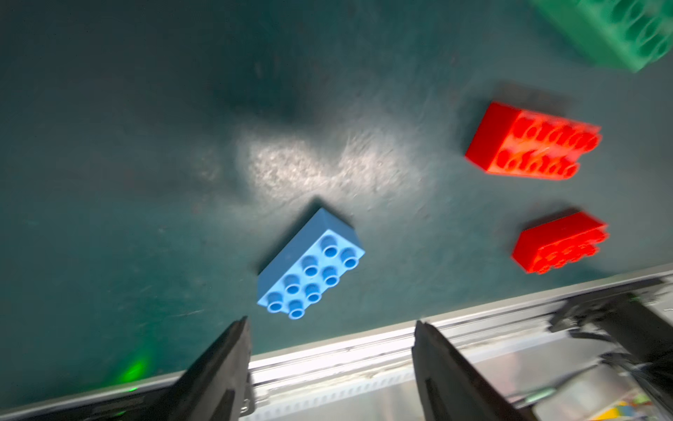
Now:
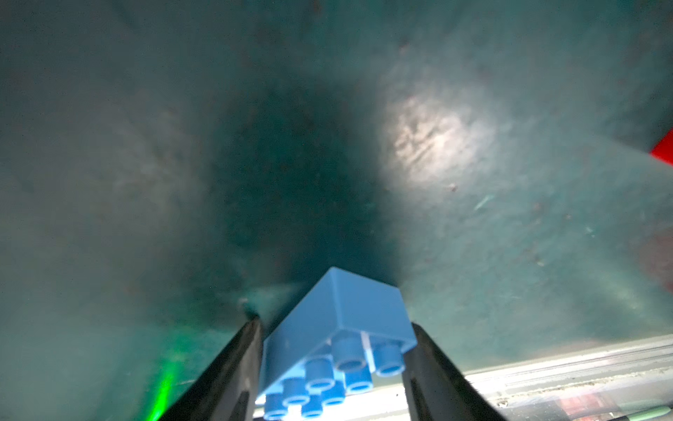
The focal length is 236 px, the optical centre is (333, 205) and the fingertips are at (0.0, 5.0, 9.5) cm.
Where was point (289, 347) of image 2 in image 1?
[290, 257]
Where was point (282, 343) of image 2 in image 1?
[285, 257]
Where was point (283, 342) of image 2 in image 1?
[286, 256]
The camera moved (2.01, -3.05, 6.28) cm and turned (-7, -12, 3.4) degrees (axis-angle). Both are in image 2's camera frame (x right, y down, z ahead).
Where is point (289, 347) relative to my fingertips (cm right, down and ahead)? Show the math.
Same point in image 1: (290, 257)
Lens distortion: small
With the camera's turn undone = (290, 257) rotated by (7, 12, -3.4) degrees = (342, 228)
Disparity in y = 228 - 347 = -119 px
Pixels from centre = 228 - 205 = 23 px
Depth = (focal length * move down - pixels from centre * move ahead) / disparity = (236 * (-3.05) - 23 * 6.28) / (-119) = (-719.8 - 144.44) / (-119) = -864.24 / (-119) = 7.3 cm
Right of the camera: about -1.4 cm
Down from the camera: about 4.1 cm
Offset = (right, down, depth) - fingertips = (-1.4, 4.1, 7.3) - (0.0, 5.0, 9.5) = (-1.4, -0.9, -2.2) cm
Would closing now pinch that exact spot? no
